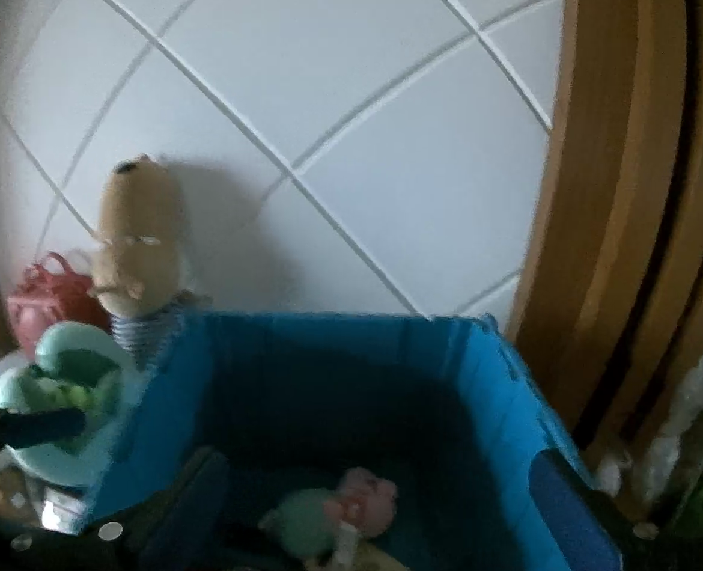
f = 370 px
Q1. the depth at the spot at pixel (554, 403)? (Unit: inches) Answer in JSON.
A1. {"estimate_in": 24.7}

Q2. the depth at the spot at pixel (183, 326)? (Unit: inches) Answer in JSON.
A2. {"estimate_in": 16.1}

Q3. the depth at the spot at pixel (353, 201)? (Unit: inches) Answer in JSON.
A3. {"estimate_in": 25.7}

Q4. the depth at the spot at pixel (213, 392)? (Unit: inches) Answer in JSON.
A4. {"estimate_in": 18.2}

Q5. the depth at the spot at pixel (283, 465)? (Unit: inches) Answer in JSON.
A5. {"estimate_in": 21.0}

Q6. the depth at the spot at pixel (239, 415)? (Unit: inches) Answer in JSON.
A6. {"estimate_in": 19.5}

